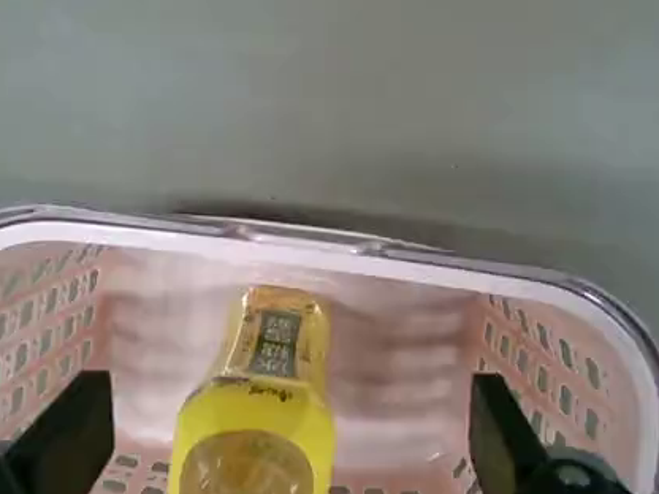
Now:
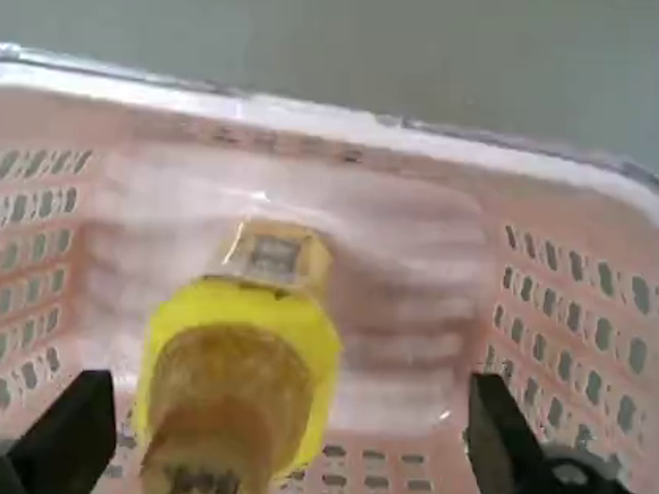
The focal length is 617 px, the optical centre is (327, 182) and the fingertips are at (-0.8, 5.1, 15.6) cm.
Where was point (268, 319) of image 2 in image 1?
[275, 423]
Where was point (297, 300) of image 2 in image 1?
[299, 399]
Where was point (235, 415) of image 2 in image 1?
out of view
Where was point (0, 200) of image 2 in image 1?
[36, 299]
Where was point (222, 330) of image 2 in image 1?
[237, 436]
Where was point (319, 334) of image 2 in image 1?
[318, 430]
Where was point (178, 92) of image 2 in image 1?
[186, 237]
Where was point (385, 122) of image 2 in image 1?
[364, 254]
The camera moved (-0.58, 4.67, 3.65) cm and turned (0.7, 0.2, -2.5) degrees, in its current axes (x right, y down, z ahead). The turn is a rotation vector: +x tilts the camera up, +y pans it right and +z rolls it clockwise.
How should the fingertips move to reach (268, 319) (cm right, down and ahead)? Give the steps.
Match in image 1: (275, 423)
Lens distortion: small
Without the rotation = (275, 423) rotated by (-0.7, -0.2, 2.5) degrees = (262, 429)
Parallax in y = 429 - 319 = 110 px
Pixels from centre = 429 - 182 = 247 px
Depth = (focal length * move down - pixels from centre * move ahead) / parallax = (617 * 4.67 - 247 * 3.65) / 110 = (2881.39 - 901.55) / 110 = 1979.84 / 110 = 18.0 cm
Right of the camera = (x - centre x) * depth / focal length = (268 - 327) * 18.0 / 617 = -1.7 cm
Down from the camera = (y - centre y) * depth / focal length = (319 - 182) * 18.0 / 617 = 4.0 cm
From the fingertips = (right, down, depth) - fingertips = (-1.7, 4.0, 18.0) - (-0.8, 5.1, 15.6) = (-0.9, -1.1, 2.4) cm
Would the fingertips close on that exact spot? no
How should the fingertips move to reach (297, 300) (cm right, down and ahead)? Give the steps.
Match in image 1: (299, 399)
Lens distortion: small
Without the rotation = (299, 399) rotated by (-0.7, -0.2, 2.5) degrees = (287, 406)
Parallax in y = 406 - 300 = 106 px
Pixels from centre = 406 - 182 = 224 px
Depth = (focal length * move down - pixels from centre * move ahead) / parallax = (617 * 4.67 - 224 * 3.65) / 106 = (2881.39 - 817.6) / 106 = 2063.79 / 106 = 19.5 cm
Right of the camera = (x - centre x) * depth / focal length = (297 - 327) * 19.5 / 617 = -0.9 cm
Down from the camera = (y - centre y) * depth / focal length = (300 - 182) * 19.5 / 617 = 3.7 cm
From the fingertips = (right, down, depth) - fingertips = (-0.9, 3.7, 19.5) - (-0.8, 5.1, 15.6) = (-0.1, -1.4, 3.9) cm
Would the fingertips close on that exact spot? no
